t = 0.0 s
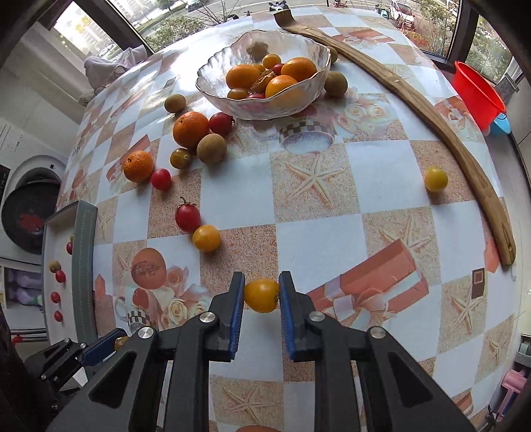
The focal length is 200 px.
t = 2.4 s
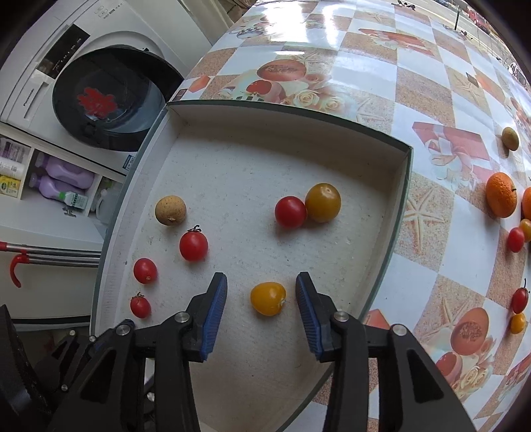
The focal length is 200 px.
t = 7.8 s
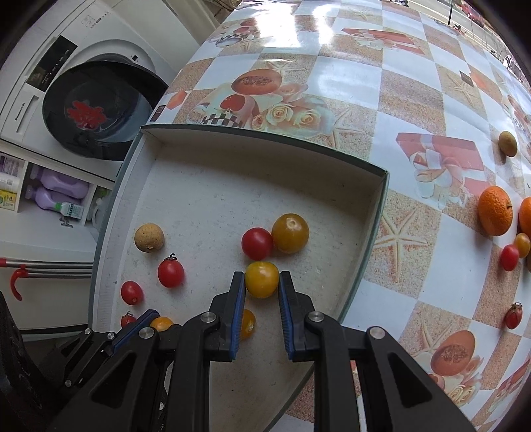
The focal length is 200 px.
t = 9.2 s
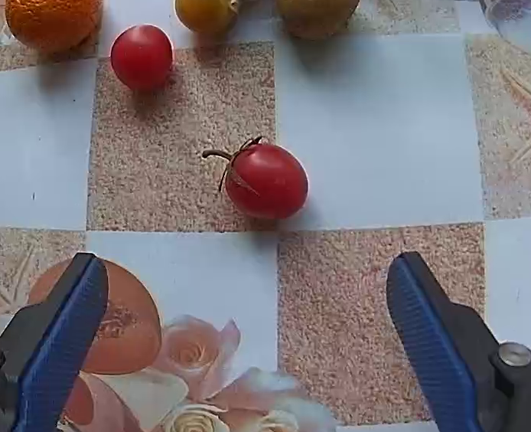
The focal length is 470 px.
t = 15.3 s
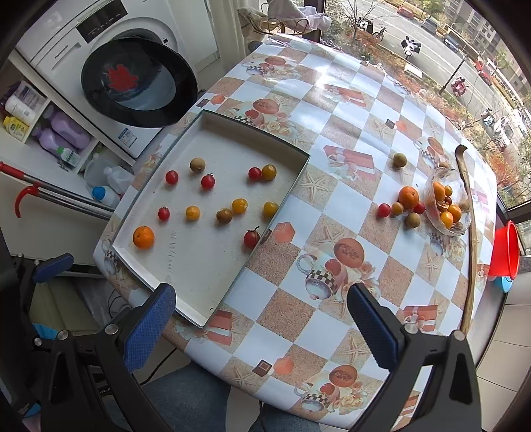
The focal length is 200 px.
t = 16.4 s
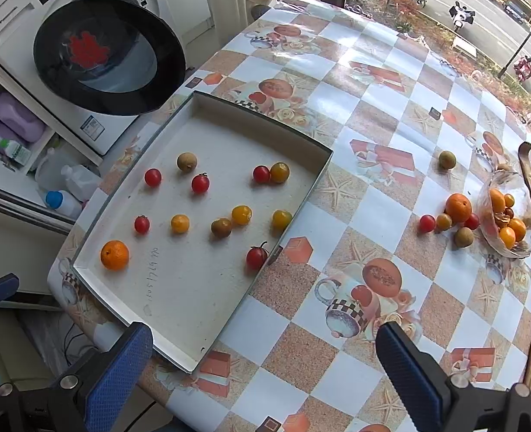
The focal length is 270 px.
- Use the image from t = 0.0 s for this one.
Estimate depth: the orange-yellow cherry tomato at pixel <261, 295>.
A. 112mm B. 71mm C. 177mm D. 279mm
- A.
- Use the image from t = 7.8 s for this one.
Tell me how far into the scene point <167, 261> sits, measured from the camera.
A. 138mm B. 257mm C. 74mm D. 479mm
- A.
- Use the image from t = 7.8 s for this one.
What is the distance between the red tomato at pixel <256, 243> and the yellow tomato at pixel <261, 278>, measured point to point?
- 21mm.
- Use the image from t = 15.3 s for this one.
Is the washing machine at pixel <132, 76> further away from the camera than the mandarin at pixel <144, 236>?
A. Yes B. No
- A.
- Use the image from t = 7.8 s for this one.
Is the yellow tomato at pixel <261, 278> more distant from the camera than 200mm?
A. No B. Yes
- A.
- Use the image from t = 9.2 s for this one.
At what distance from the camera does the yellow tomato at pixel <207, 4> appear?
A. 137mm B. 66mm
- A.
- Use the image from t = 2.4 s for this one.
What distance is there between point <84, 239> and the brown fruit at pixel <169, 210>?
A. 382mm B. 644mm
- B.
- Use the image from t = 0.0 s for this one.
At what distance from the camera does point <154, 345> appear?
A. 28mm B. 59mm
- B.
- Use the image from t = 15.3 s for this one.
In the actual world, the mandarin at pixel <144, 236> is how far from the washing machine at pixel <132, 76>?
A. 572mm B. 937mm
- A.
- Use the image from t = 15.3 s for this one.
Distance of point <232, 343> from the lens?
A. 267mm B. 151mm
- A.
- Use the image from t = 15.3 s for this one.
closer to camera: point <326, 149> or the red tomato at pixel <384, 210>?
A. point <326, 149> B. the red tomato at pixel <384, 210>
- B.
